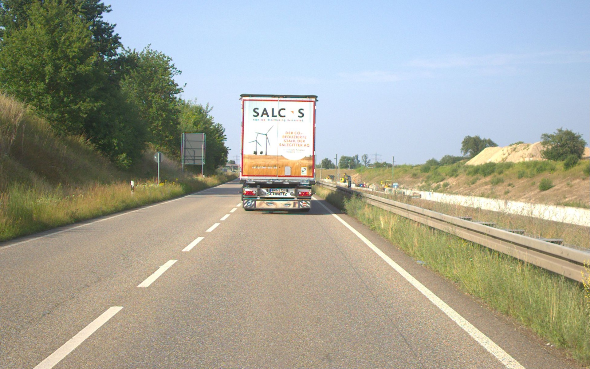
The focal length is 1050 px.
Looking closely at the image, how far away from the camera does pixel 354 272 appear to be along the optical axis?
1613cm

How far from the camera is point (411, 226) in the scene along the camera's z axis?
22.5 meters

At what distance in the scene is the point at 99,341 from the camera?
949 centimetres

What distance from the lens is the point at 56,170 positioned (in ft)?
154

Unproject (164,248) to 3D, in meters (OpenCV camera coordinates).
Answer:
(-2.48, 1.31, 20.36)

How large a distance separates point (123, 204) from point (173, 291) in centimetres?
2479

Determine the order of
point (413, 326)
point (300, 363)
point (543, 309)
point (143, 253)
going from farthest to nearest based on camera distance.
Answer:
point (143, 253)
point (413, 326)
point (543, 309)
point (300, 363)

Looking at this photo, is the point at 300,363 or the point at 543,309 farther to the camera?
the point at 543,309

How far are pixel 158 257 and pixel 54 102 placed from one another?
43.9 metres

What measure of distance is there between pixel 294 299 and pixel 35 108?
2017 inches

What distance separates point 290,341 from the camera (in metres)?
9.63

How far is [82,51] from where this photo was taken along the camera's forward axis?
60.2m

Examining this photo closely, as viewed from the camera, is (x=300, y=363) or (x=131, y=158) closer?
(x=300, y=363)

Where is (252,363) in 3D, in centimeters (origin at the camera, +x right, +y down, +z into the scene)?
(-33, 147, 852)

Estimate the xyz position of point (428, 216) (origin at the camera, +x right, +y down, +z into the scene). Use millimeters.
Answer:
(2852, 756, 22185)

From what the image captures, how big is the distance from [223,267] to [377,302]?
457 cm

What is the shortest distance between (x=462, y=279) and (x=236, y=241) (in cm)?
912

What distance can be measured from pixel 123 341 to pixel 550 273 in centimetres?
477

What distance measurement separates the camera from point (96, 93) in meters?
61.0

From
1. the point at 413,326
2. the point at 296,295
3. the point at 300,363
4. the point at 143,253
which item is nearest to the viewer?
the point at 300,363

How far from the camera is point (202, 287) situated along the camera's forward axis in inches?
550

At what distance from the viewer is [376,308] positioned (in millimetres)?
11963

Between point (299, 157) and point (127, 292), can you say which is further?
point (299, 157)
